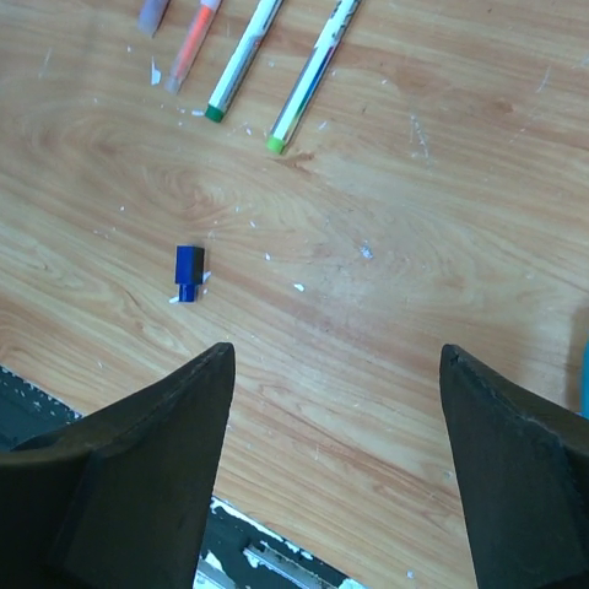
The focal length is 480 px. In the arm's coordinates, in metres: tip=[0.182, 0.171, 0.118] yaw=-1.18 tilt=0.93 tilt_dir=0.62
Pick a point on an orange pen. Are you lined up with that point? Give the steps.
Orange pen: pixel (198, 30)
Where the gripper would land if lowered vertically: (388, 333)
Offset right in the image ≈ -0.111 m
Offset up in the image ≈ 0.179 m
Image right, in the arm's axes = (cos(yaw), sin(yaw)) = (cos(-1.18), sin(-1.18)) = (0.381, -0.925)
Image up, in the arm's axes = (-sin(yaw), cos(yaw)) = (0.925, 0.381)
Move = offset right · image right + offset up · image up = -0.111 · (0.381, -0.925) + 0.179 · (0.925, 0.381) = (0.123, 0.171) m
Goal = tip + move = (0.182, 0.171) + (0.123, 0.171) = (0.305, 0.342) m
Distance to move = √(0.123² + 0.171²) = 0.211 m
Lined up (within 0.02 m)? 0.211 ≥ 0.02, so no
